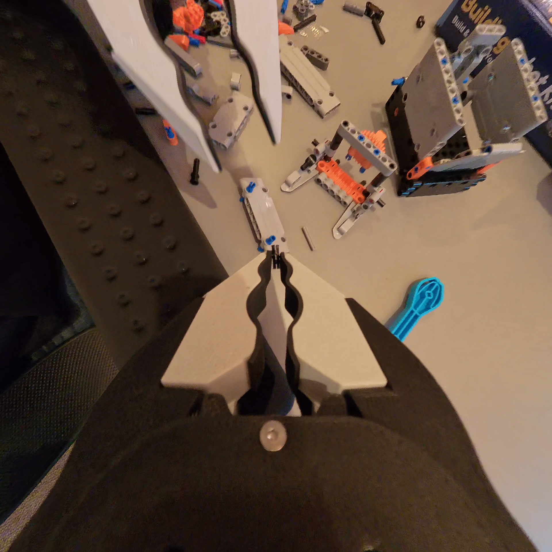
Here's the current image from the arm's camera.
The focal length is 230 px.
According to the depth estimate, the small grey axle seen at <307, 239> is 207 mm from the camera.
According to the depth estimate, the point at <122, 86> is 214 mm from the camera.
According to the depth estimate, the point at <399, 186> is 231 mm from the camera.
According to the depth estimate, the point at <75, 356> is 252 mm from the camera.
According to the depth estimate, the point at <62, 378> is 245 mm from the camera.
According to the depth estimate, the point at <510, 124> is 186 mm from the camera.
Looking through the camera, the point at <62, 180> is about 177 mm away.
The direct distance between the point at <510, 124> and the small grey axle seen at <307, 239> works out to 184 mm.
